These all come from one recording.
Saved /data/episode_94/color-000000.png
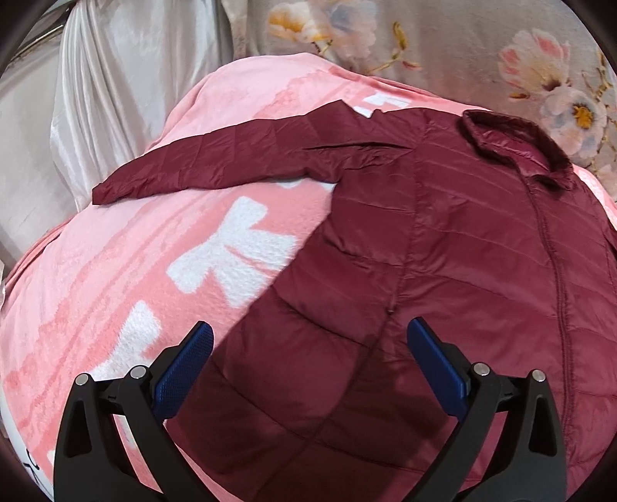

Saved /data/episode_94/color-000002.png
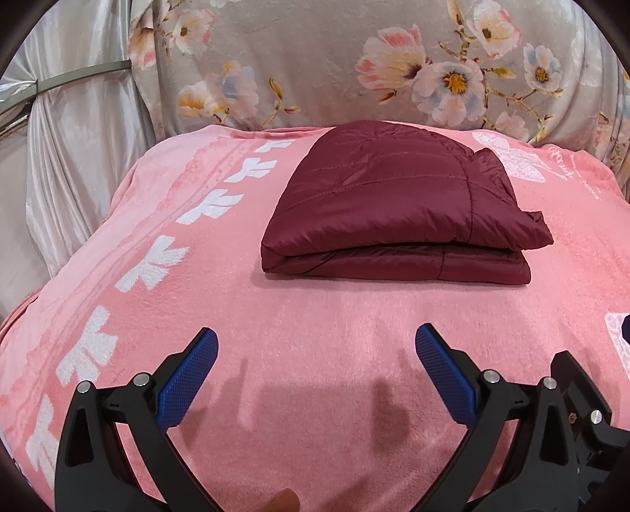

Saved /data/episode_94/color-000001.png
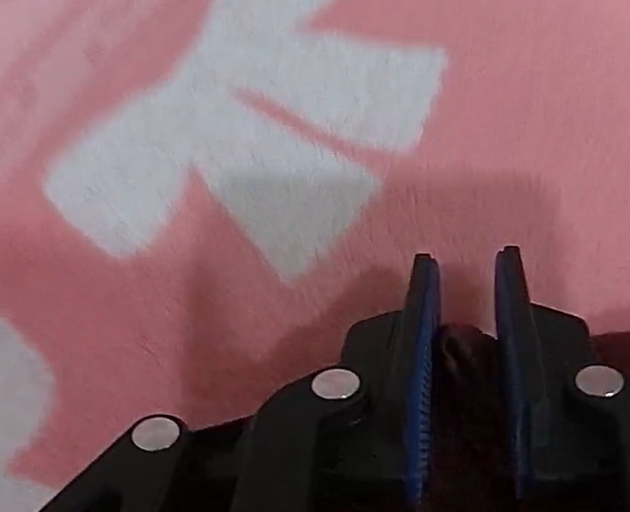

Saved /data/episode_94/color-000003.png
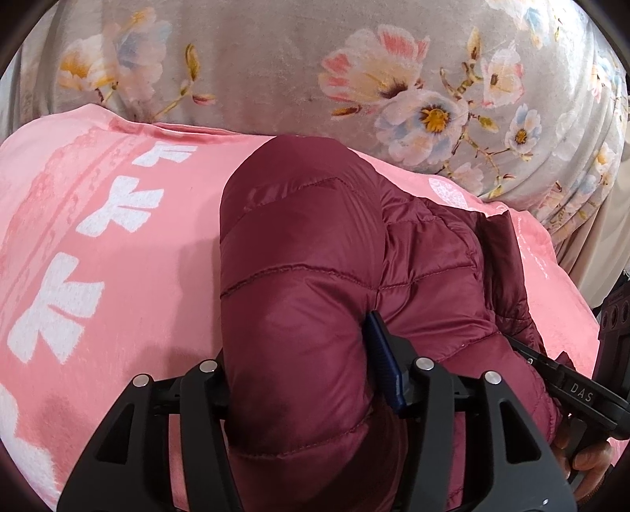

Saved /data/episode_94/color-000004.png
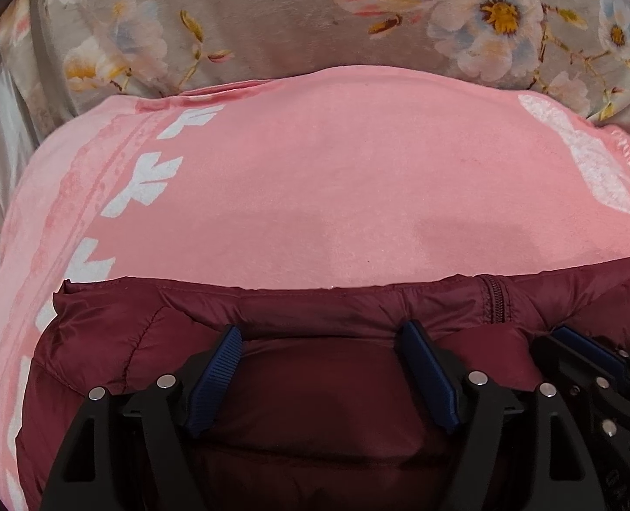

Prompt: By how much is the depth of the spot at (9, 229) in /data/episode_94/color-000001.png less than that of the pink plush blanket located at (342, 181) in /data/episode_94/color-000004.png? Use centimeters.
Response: 5.8 cm

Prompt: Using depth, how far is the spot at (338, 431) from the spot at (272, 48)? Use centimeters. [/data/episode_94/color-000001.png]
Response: Roughly 12.0 cm

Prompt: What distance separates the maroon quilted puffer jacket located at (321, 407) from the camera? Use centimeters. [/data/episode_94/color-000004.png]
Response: Roughly 7.8 cm

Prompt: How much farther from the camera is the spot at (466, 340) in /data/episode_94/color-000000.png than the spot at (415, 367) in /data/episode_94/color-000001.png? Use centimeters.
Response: 2.9 cm

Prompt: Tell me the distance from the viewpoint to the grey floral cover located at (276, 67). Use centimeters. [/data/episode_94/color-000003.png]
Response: Roughly 29.3 cm

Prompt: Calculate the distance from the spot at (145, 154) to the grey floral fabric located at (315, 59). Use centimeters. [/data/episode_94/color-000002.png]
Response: Roughly 53.8 cm

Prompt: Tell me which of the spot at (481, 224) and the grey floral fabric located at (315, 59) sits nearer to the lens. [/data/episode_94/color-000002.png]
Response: The spot at (481, 224)

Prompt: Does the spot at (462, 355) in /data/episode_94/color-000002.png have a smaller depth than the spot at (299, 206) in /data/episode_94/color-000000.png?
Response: Yep

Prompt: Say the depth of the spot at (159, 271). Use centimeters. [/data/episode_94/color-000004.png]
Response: Roughly 18.1 cm

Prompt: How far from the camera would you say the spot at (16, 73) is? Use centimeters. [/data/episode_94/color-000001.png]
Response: Roughly 17.7 cm

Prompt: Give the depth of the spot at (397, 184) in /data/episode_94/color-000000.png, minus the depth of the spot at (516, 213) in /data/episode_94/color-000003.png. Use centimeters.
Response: -31.4 cm

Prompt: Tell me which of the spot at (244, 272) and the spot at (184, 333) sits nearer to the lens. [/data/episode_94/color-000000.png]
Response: The spot at (184, 333)

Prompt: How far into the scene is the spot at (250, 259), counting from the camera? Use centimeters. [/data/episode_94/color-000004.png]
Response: Roughly 17.8 cm

